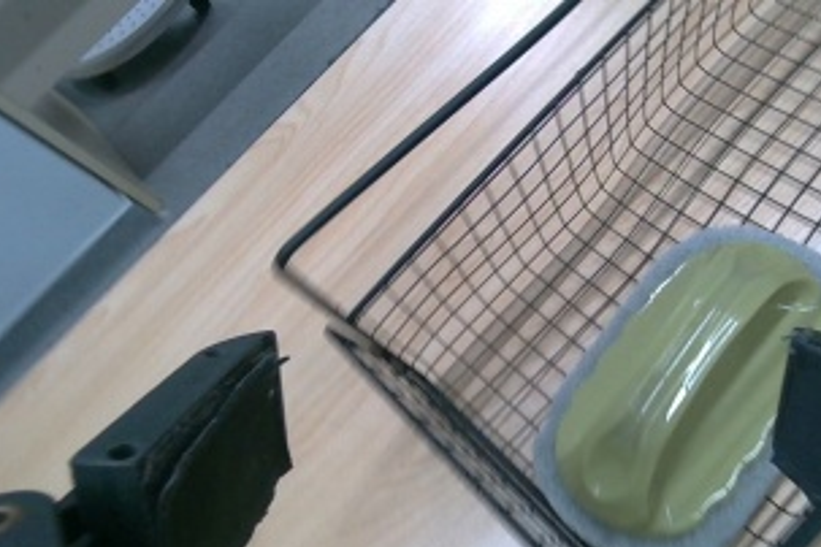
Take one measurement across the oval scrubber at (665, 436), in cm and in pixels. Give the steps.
Physical size: about 13.3 cm
Opposite edges: (593, 545), (795, 243)
Apparent size = sqrt((795 - 593)^2 + (545 - 243)^2) = 363 px
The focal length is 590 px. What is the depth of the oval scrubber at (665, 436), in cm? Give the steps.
Distance = focal length * physical size / apparent size = 590 * 13.3 / 363 = 21.6 cm
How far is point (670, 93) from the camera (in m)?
0.288
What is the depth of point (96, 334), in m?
0.369
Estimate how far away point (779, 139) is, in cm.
26.0
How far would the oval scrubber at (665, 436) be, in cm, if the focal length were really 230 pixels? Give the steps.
Distance = focal length * physical size / apparent size = 230 * 13.3 / 363 = 8.4 cm
